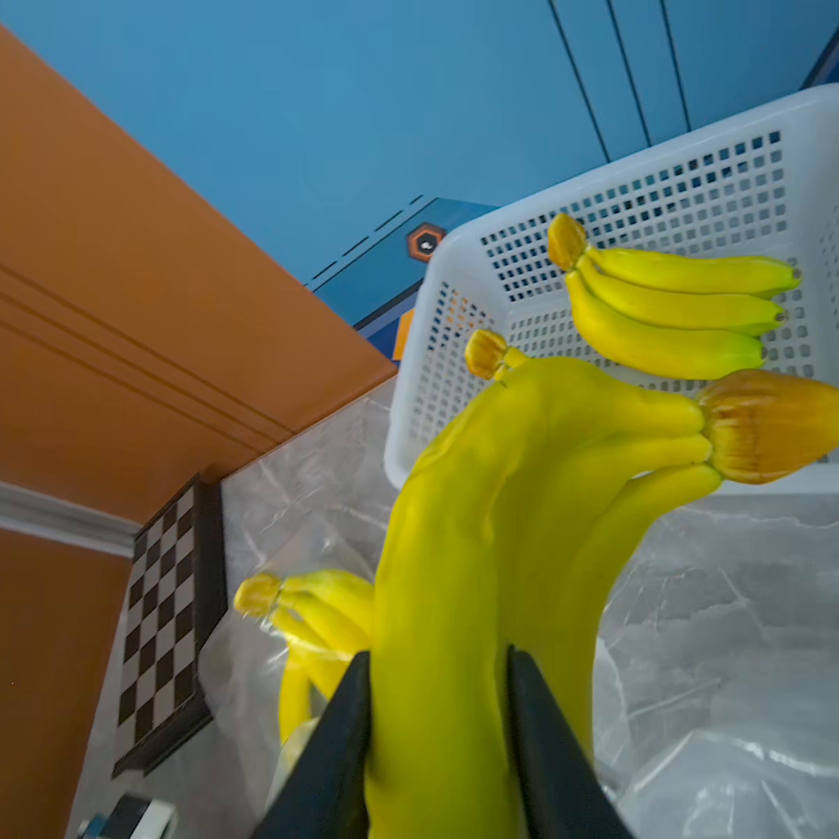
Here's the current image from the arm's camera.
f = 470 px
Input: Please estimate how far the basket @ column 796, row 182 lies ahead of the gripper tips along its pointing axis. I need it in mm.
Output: 329
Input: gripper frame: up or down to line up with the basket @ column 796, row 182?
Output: up
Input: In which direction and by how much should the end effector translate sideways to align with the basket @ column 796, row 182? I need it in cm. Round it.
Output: right 26
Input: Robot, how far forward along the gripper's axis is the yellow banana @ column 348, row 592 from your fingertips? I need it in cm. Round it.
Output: 25
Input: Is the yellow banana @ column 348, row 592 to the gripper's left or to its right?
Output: left
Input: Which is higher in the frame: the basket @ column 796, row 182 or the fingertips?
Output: the basket @ column 796, row 182
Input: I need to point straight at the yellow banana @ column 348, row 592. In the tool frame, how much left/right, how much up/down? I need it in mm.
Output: left 88, down 238
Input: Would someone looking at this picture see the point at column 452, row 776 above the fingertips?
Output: no
